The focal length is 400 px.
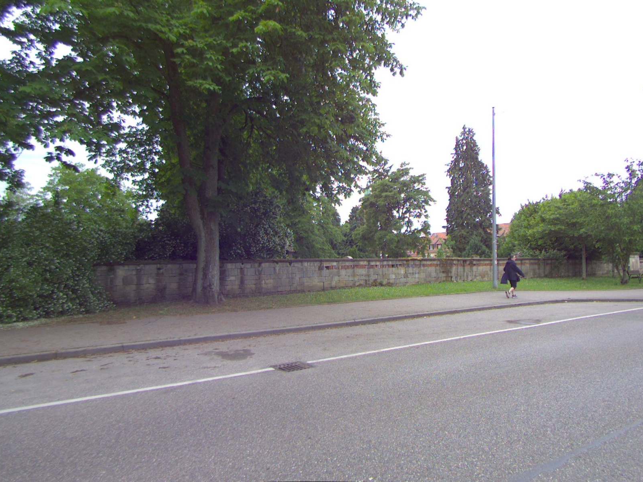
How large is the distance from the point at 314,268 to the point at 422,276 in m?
6.78

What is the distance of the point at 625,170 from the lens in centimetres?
2077

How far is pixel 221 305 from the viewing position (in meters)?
11.4

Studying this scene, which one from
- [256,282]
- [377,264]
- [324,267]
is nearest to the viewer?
[256,282]

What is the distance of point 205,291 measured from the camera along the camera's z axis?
1211cm

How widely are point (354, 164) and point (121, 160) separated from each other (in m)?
9.31

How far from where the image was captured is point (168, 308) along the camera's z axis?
1072cm

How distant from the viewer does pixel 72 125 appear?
759 cm

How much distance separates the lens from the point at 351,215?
237ft

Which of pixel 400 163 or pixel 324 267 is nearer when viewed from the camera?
pixel 324 267

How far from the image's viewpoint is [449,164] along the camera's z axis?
57.5m

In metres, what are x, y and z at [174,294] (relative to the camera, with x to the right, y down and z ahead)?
(-5.06, 1.77, 13.50)

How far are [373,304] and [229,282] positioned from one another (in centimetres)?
557

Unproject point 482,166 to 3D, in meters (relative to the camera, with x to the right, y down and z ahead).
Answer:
(22.78, -10.05, 56.39)

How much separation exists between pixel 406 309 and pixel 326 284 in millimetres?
6143

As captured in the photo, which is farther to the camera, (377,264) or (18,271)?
(377,264)

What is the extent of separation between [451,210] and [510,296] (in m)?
43.9

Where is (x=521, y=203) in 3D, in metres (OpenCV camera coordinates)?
(17.04, -3.06, 34.03)

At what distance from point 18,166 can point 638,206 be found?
29.0 meters

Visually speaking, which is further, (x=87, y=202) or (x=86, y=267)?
(x=87, y=202)

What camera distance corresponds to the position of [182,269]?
13711mm

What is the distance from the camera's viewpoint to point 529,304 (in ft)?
42.7

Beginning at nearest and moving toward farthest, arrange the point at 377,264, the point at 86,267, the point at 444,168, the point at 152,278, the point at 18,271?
the point at 18,271, the point at 86,267, the point at 152,278, the point at 377,264, the point at 444,168
